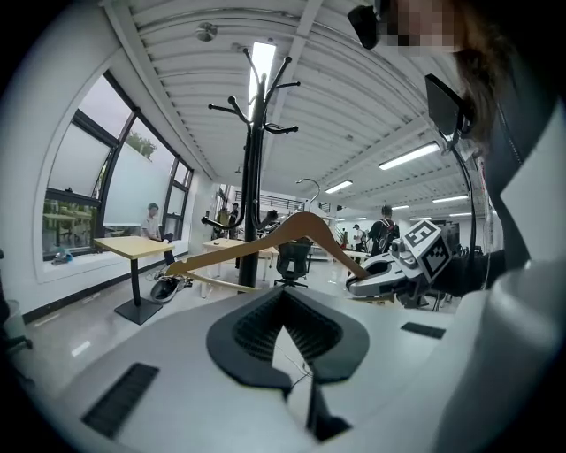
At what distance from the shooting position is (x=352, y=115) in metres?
1.555

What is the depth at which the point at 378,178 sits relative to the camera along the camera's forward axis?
3.185 metres

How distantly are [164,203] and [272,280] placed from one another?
3002 mm

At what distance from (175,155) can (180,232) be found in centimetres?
216.6

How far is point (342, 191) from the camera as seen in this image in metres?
4.435

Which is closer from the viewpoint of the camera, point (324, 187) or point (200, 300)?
point (200, 300)

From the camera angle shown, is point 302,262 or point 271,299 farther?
point 302,262

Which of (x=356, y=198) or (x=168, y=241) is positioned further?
(x=356, y=198)

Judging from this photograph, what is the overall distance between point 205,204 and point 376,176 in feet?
16.800

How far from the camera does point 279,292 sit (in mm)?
99

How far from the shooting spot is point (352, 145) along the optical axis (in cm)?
225.7

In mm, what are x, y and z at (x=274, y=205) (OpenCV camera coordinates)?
(-262, -641, 4205)

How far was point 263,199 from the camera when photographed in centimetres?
414.3

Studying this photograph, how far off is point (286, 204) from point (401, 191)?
379.2 centimetres

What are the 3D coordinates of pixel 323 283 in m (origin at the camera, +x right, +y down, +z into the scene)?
(0.863, 1.237, 2.657)

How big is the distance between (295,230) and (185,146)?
11.738 feet

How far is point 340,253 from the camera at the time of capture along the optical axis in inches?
8.50

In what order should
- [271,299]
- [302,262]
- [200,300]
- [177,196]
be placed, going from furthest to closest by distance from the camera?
[177,196]
[302,262]
[200,300]
[271,299]

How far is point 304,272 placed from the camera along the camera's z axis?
209.6cm

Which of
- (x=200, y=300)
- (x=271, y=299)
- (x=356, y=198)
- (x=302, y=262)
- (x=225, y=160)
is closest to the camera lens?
(x=271, y=299)

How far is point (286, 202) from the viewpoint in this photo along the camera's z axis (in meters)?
4.251

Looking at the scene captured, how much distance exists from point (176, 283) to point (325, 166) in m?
3.964

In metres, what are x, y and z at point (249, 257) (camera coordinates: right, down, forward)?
(-0.089, 0.087, 0.349)
